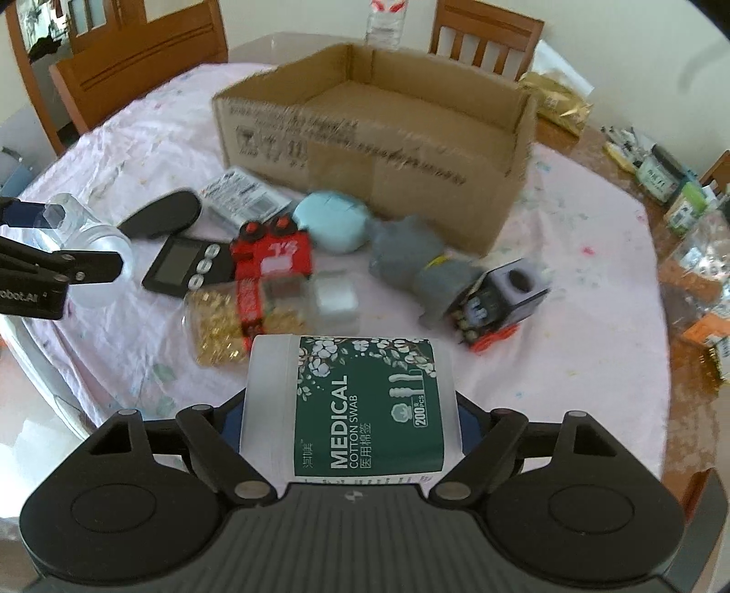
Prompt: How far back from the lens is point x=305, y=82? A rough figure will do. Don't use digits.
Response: thirty-one centimetres

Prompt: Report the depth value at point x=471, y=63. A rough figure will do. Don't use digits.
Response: ninety-three centimetres

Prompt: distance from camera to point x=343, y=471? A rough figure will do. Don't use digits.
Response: nine centimetres

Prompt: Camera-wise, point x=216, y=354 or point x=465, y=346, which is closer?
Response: point x=216, y=354

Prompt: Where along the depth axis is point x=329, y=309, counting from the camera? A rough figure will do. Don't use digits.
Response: seventeen centimetres

